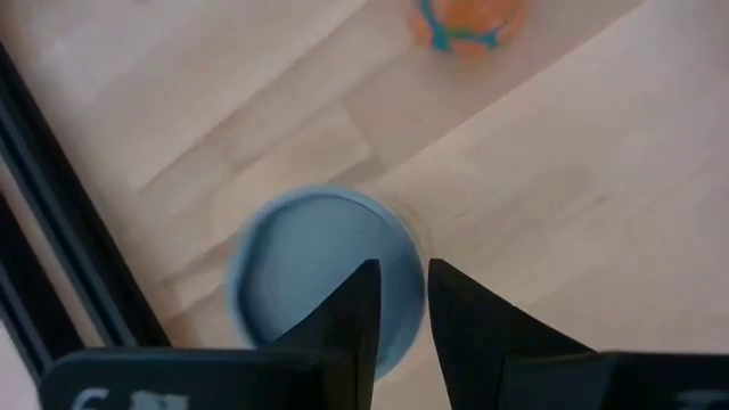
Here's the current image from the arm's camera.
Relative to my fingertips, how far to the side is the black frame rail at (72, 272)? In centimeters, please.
Left 17.6 cm
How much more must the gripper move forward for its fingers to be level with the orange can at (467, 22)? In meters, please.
About 0.108 m
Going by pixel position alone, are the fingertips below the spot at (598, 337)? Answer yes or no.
No
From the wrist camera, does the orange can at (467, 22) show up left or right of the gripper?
Right
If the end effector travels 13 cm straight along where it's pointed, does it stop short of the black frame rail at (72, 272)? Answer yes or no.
No
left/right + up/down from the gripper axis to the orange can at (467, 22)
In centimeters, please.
Right 3.9 cm; up 8.1 cm
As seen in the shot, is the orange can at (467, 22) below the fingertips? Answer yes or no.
No
